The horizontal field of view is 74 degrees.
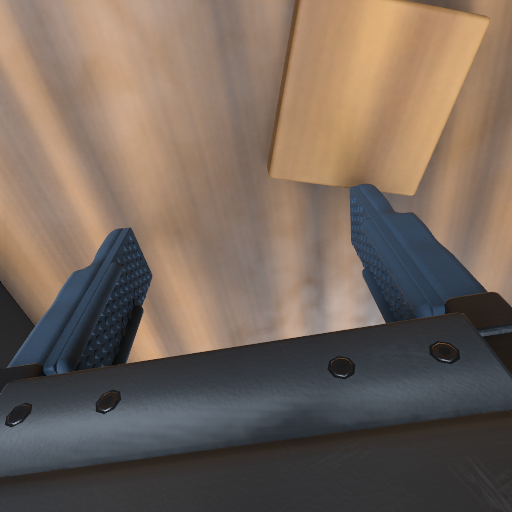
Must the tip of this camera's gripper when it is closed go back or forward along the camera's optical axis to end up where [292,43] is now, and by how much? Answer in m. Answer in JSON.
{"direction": "back", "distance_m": 0.030}

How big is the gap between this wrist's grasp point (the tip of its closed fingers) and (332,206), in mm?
52

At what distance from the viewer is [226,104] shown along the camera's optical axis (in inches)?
5.73

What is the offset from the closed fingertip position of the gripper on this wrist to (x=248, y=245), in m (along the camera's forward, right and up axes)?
(0.033, 0.001, -0.004)

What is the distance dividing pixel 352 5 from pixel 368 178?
65mm

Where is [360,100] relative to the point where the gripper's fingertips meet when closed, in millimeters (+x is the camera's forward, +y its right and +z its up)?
(-19, 47, 52)

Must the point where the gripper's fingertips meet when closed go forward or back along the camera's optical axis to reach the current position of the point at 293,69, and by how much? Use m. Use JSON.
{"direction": "back", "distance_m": 0.026}

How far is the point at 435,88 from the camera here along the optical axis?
0.435 ft

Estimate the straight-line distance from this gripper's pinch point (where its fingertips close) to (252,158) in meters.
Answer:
0.04

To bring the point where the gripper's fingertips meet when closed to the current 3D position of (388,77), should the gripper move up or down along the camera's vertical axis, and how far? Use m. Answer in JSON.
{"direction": "up", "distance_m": 0.058}

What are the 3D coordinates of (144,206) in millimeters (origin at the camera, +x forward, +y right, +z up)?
(170, -56, 25)

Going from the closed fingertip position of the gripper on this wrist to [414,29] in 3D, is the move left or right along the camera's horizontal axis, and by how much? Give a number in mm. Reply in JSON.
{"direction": "right", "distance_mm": 62}

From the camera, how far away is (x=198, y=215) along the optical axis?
174 millimetres

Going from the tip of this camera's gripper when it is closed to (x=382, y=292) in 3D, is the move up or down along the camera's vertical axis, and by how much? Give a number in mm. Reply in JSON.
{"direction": "down", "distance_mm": 23}

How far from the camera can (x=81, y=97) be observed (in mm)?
141

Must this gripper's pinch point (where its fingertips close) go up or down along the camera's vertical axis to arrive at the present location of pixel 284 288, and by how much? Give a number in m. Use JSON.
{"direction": "down", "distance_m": 0.029}

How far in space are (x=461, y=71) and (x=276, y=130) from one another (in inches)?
2.89

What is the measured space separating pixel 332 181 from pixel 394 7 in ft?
0.21

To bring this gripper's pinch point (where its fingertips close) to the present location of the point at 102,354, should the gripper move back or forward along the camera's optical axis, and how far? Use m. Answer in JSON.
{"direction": "back", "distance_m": 0.043}

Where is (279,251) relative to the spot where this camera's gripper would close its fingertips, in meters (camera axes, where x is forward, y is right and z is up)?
(0.036, 0.018, -0.007)
